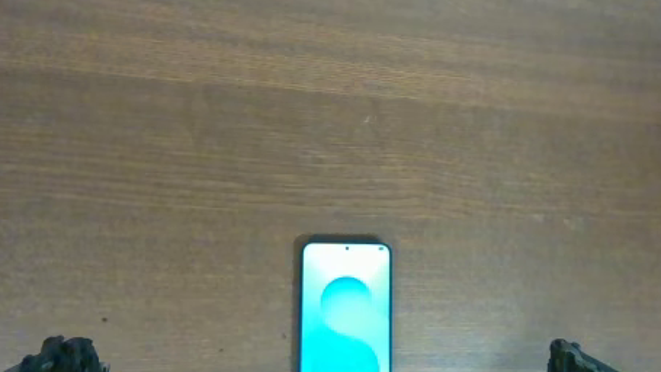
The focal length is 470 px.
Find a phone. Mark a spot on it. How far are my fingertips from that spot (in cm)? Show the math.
Where the fingertips would meet: at (327, 369), depth ≈ 9.5 cm
Phone: at (346, 330), depth ≈ 37.8 cm
Forward = object depth − fingertip depth = 37.8 − 9.5 = 28.3 cm
Right of the fingertips ≈ 1.2 cm
Down from the fingertips ≈ 6.8 cm
Distance = √(forward² + right² + down²) = √(28.3² + 1.2² + 6.8²) = 29.1 cm
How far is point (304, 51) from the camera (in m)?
0.411
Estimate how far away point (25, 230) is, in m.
0.350
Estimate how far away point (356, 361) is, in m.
0.376
